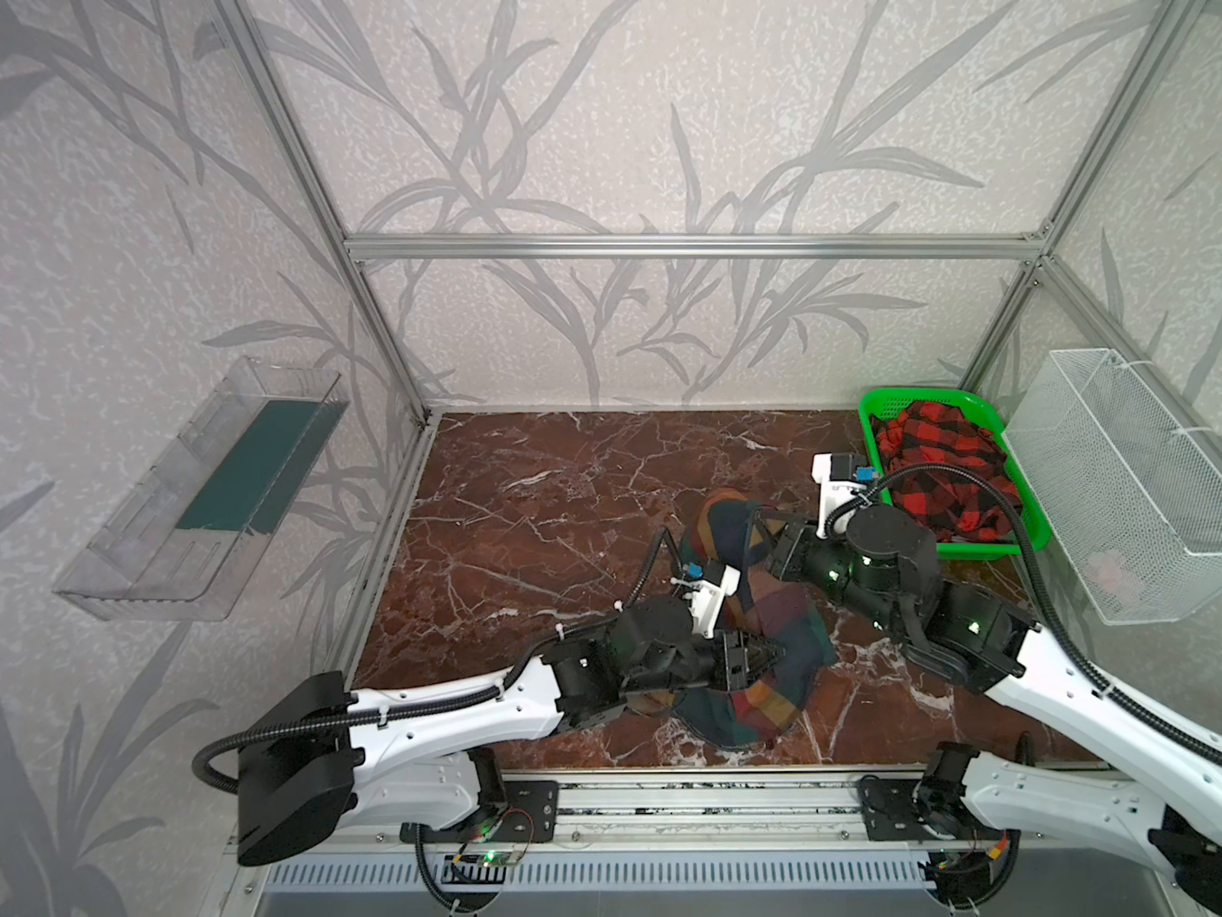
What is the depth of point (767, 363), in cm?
120.8
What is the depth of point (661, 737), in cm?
82.0
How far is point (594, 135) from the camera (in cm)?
85.6
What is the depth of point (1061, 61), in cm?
78.4
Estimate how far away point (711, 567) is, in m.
0.68
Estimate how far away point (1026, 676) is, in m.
0.45
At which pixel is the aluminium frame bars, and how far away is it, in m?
(1053, 282), 0.970 m
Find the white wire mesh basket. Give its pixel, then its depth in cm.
(1129, 527), 80.6 cm
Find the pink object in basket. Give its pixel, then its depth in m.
(1108, 568), 0.756 m
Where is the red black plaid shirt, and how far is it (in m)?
(910, 437), 1.104 m
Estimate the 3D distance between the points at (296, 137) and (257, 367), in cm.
35.0
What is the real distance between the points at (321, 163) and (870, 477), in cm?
93.3
